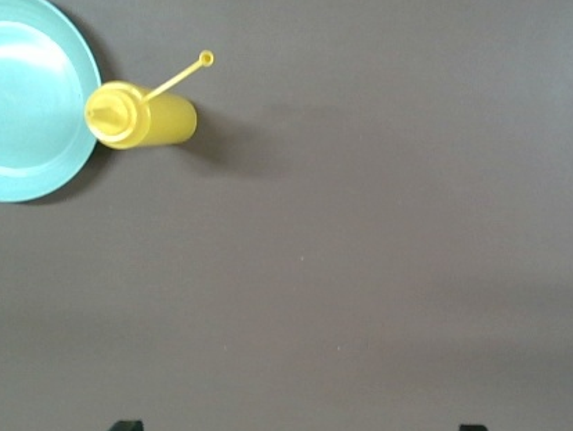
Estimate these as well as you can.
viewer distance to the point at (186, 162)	22 inches.
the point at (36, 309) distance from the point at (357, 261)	14 inches.
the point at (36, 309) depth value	23 inches.
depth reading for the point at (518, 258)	21 inches.
